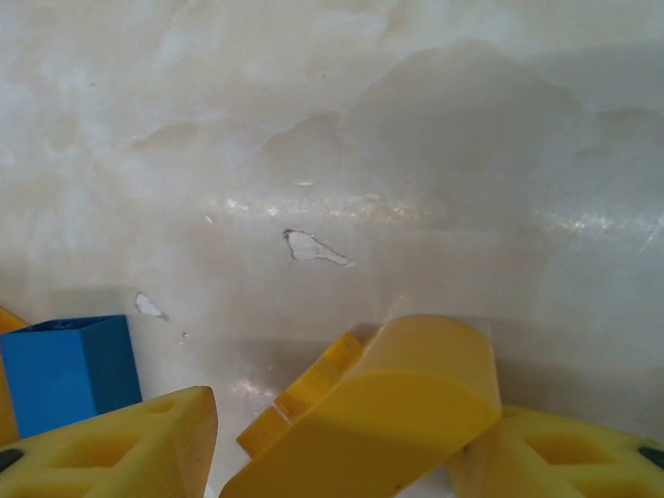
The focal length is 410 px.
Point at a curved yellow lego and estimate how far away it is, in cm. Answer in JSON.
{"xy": [384, 407], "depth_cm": 6.5}
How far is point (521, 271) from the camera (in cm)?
8.3
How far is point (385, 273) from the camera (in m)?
0.092
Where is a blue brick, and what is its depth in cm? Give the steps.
Pixel: (70, 368)
Endpoints: (9, 385), (133, 358)
Apparent size = sqrt((133 - 9)^2 + (385 - 358)^2) = 127 px
Real size ≈ 3.4 cm
Distance from the camera = focal length * real size / apparent size = 410 * 3.4 / 127 = 11.0 cm
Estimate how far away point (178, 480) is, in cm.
7.2
